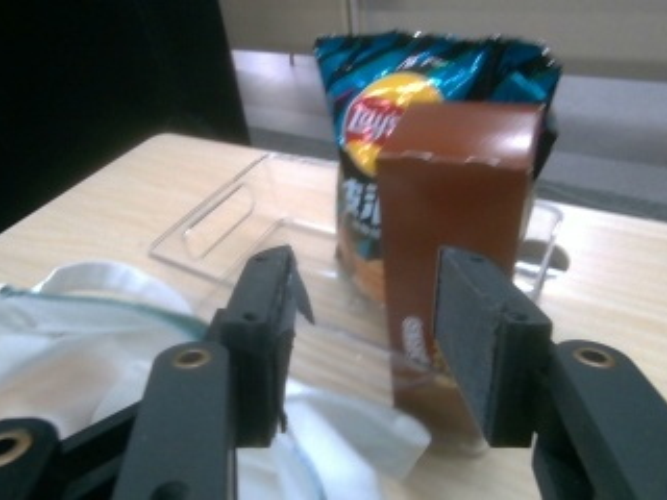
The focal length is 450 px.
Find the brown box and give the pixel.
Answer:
(459, 240)

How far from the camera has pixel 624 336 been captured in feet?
1.04

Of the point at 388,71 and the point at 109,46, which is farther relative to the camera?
the point at 109,46

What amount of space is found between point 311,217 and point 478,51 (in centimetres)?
26.8

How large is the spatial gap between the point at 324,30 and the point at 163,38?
1.834 feet

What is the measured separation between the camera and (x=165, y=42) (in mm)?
1372

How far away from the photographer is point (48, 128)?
1.19m

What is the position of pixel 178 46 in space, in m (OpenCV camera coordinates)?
(-0.472, -0.617, 1.363)

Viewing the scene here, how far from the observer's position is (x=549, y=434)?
72mm

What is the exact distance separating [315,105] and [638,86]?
4.463 ft

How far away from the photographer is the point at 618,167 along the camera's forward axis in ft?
4.95

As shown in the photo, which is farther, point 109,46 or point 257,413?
point 109,46

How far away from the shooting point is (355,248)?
0.30m

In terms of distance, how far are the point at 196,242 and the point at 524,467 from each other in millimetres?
341

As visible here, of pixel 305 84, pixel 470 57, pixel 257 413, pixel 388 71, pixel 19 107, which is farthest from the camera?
pixel 305 84

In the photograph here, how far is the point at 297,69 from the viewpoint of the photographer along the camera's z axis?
8.132 feet

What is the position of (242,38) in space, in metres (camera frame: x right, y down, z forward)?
(-0.364, -0.849, 1.809)

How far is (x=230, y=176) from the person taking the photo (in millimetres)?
545
